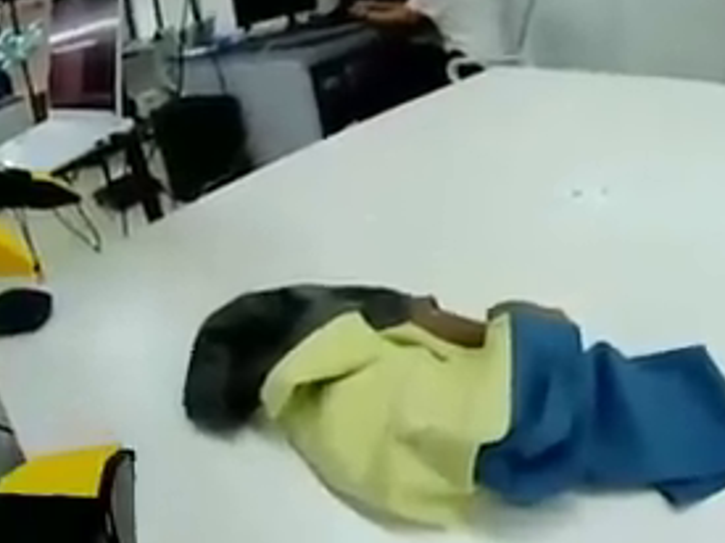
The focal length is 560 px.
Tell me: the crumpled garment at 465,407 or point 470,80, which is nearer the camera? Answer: The crumpled garment at 465,407.
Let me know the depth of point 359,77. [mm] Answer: 2359 millimetres.
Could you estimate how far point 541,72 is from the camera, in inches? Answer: 44.3 inches.
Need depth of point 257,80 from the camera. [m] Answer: 2.449 metres.
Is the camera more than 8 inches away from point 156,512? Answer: Yes.
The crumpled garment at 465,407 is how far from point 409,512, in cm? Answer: 6.7 centimetres.
